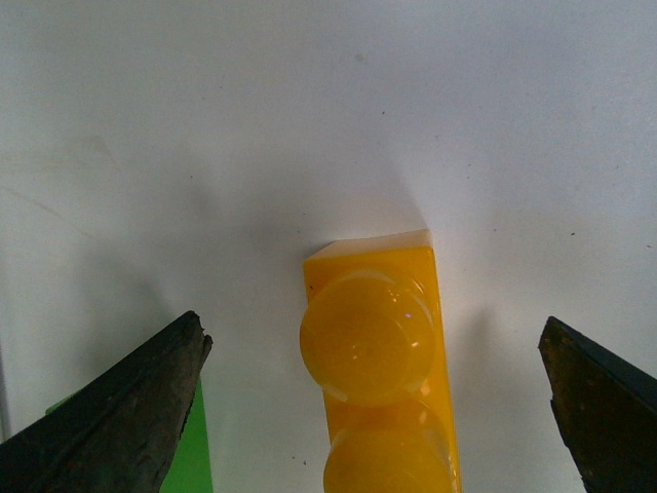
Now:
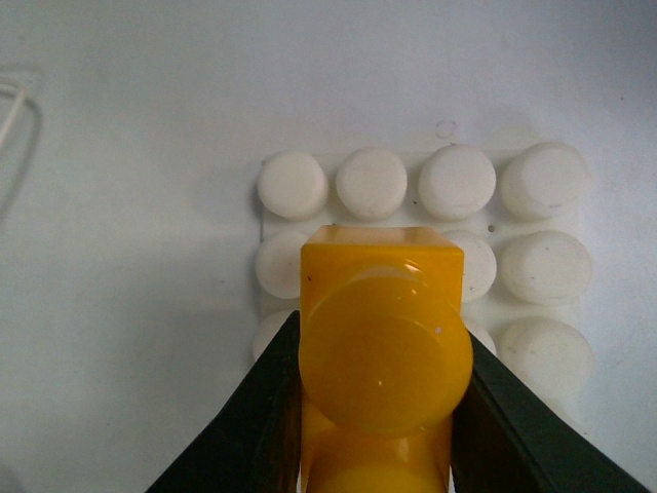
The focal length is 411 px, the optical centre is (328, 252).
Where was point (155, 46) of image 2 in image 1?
out of view
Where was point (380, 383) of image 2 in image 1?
moved
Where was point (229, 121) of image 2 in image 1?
out of view
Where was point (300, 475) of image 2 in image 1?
moved
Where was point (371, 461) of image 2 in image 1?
moved
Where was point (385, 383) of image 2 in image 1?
moved
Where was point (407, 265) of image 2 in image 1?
moved
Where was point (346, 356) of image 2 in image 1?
moved
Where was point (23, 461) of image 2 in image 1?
out of view
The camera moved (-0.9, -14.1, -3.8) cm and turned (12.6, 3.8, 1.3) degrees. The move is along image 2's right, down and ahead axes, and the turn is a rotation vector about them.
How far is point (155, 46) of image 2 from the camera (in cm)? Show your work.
In image 1: out of view, so can't triangulate
Depth ~ 19.6 cm
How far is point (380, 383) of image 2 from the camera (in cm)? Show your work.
In image 1: it moved, so can't triangulate
Depth ~ 6.6 cm
